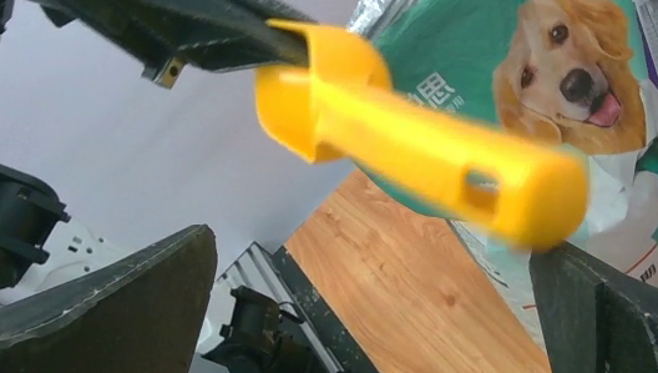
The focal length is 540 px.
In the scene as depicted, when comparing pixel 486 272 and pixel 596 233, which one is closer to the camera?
pixel 596 233

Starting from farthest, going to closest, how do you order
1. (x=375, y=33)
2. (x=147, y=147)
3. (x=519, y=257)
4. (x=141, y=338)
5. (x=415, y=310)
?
(x=147, y=147), (x=415, y=310), (x=519, y=257), (x=375, y=33), (x=141, y=338)

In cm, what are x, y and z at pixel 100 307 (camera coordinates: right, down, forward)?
(-3.9, 2.1, 9.8)

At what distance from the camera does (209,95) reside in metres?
0.837

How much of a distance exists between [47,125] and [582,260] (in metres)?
0.795

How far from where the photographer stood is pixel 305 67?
10.39 inches

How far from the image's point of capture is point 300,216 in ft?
3.188

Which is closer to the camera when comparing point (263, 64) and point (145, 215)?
point (263, 64)

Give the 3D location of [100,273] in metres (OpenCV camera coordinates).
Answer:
(-0.045, 0.017, 0.113)

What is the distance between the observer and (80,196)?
0.820 metres

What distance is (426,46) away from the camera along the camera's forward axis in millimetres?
320

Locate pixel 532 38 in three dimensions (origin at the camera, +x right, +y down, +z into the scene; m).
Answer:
(0.131, -0.096, 0.329)

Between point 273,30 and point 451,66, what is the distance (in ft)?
0.419

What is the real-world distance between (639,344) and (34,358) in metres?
0.090

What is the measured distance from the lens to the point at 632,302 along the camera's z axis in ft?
0.275

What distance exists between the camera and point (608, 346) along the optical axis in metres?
0.089

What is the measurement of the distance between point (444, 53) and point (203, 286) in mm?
234

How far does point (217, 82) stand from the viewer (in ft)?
2.736

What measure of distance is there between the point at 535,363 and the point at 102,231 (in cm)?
64.9

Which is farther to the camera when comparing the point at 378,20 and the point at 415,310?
the point at 415,310

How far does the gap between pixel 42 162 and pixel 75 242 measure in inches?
11.88

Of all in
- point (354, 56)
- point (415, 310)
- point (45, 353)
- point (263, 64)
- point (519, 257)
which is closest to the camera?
point (45, 353)

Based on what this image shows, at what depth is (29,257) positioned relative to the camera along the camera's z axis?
49.6 cm
